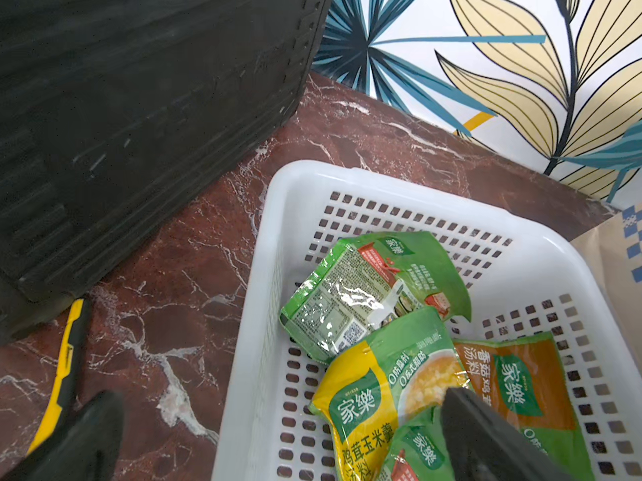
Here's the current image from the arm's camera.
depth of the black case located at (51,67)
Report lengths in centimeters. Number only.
13.5

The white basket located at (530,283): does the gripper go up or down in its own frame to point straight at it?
down

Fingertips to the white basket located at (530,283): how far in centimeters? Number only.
29.0

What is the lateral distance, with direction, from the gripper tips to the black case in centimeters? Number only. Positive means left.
9.3

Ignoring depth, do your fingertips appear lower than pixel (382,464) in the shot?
no

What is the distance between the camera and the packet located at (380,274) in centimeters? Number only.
29.5

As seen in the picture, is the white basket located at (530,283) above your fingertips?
yes

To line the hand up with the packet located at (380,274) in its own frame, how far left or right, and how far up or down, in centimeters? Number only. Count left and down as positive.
[-8.7, 9.1]

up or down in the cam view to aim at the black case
up

